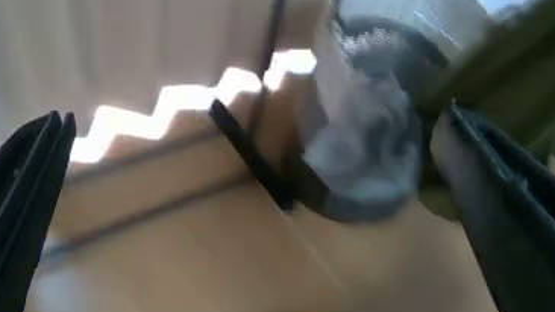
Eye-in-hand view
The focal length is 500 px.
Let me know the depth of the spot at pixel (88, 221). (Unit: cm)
It's about 102.9 cm away.
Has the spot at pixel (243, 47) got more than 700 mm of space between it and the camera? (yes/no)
yes
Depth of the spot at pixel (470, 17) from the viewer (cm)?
The spot at pixel (470, 17) sits about 108.9 cm away.
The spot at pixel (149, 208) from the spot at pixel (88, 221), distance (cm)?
Somewhere around 13.4 cm.
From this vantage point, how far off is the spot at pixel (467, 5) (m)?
That's 1.095 m.
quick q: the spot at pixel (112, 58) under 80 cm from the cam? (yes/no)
no
